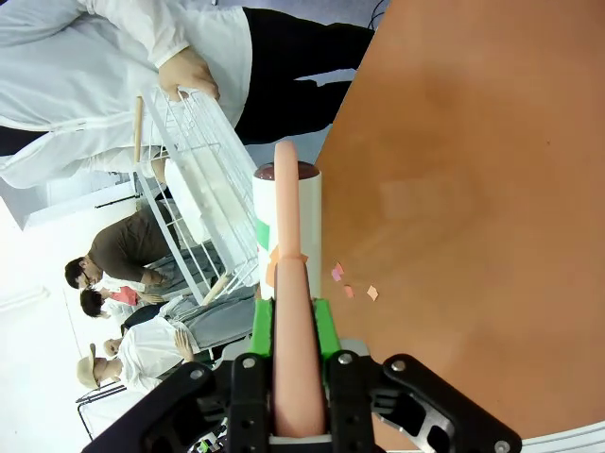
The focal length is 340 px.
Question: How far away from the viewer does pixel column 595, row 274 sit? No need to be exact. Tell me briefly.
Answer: The range from the camera to pixel column 595, row 274 is 0.26 meters.

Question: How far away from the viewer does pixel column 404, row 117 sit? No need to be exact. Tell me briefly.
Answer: The range from the camera to pixel column 404, row 117 is 0.44 meters.

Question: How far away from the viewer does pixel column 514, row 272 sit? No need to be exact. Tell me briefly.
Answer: The range from the camera to pixel column 514, row 272 is 0.36 meters.

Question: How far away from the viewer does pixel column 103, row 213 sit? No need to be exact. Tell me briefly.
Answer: The range from the camera to pixel column 103, row 213 is 3.97 meters.

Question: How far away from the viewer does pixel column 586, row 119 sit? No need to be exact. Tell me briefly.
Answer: The range from the camera to pixel column 586, row 119 is 0.23 meters.

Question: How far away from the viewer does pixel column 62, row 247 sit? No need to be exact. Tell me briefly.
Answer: The range from the camera to pixel column 62, row 247 is 3.69 meters.

